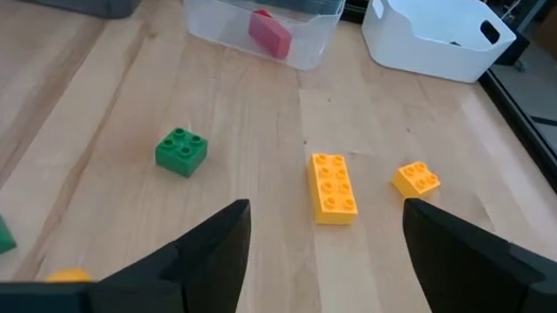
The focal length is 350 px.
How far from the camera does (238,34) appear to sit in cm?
40.3

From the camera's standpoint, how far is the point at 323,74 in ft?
1.376

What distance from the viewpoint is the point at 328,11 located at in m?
0.506

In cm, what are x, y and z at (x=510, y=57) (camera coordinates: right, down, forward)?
(165.9, -70.6, 237.3)

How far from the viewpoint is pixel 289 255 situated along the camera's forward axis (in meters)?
0.251

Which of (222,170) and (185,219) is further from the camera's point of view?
(222,170)

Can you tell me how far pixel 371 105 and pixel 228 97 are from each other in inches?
6.53

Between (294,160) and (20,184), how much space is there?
8.12 inches

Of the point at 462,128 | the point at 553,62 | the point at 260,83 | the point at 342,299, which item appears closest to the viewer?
the point at 342,299

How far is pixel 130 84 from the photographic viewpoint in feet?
1.102

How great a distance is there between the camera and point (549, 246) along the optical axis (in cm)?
30.9

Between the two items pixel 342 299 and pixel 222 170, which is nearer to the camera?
pixel 342 299

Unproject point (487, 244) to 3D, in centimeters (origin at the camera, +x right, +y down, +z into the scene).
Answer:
(4.4, 1.9, 7.1)

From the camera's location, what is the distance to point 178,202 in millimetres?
261

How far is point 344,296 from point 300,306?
0.110 ft

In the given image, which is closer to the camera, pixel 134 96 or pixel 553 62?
pixel 134 96

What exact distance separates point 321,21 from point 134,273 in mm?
367

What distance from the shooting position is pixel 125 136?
11.50 inches

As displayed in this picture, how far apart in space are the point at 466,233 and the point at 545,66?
10.929 ft

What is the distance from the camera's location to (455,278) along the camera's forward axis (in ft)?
0.249

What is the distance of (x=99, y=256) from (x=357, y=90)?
316 millimetres

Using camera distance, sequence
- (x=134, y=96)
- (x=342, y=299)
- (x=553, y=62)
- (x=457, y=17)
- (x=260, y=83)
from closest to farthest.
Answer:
(x=342, y=299) → (x=134, y=96) → (x=260, y=83) → (x=457, y=17) → (x=553, y=62)

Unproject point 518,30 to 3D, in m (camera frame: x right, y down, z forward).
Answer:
(1.740, -0.918, 2.405)
